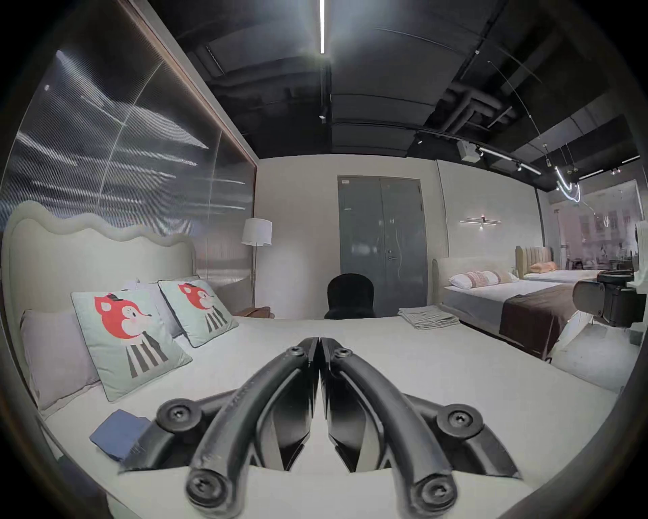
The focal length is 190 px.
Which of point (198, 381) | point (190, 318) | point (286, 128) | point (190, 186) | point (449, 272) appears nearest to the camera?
point (198, 381)

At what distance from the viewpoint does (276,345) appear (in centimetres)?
86.2

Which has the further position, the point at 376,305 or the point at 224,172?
the point at 376,305

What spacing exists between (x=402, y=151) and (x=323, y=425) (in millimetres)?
3554

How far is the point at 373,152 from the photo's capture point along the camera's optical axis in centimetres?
285.1

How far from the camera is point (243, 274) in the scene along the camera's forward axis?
8.222 feet

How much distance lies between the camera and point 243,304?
2420mm

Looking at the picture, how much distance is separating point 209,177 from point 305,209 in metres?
1.539

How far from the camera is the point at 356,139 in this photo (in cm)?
253.6

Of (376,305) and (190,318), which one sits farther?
(376,305)

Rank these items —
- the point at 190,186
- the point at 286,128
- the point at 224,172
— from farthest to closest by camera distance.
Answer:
1. the point at 286,128
2. the point at 224,172
3. the point at 190,186

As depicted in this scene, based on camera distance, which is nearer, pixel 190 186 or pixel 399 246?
pixel 190 186

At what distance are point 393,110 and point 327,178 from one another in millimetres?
1473

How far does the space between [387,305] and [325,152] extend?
2.716m

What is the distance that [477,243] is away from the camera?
9.193 feet

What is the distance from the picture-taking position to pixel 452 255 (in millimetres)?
2814

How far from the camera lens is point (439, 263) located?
2679 millimetres

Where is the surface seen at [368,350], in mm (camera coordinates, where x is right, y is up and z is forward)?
(196, -410, 784)

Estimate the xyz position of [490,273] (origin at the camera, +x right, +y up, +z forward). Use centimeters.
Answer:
(267.9, -22.8, 233.9)

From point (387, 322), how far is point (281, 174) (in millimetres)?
2766

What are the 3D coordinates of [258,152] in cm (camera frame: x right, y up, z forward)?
(-119.3, 190.1, 297.4)

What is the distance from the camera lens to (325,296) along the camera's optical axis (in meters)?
2.841

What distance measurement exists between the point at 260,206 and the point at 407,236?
2.413m
